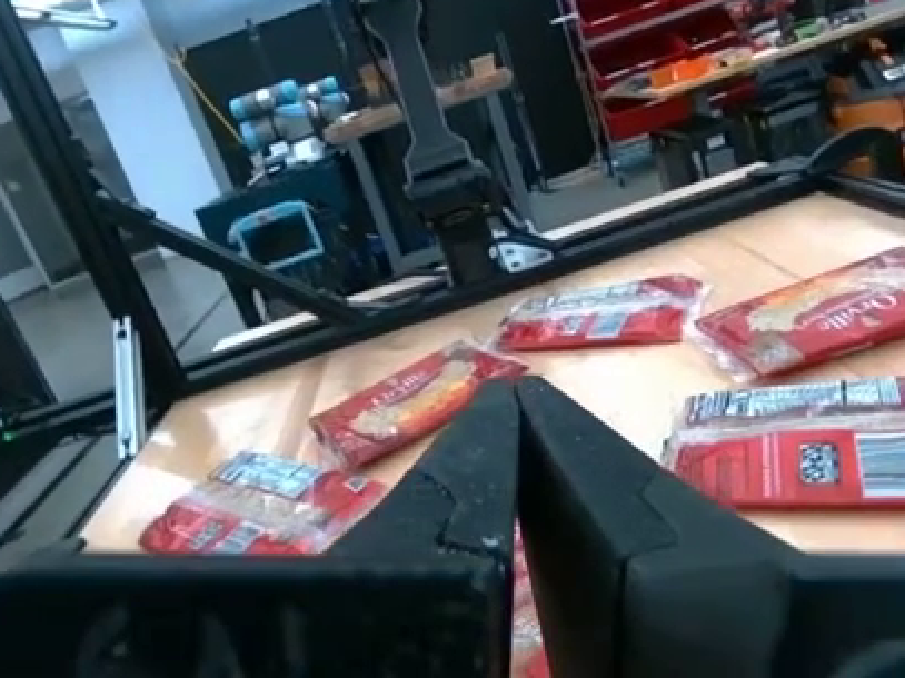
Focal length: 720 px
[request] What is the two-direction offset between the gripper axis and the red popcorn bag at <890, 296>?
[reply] right: 278 millimetres and down: 113 millimetres
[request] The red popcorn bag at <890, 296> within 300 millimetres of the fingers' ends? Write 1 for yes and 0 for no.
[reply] 0
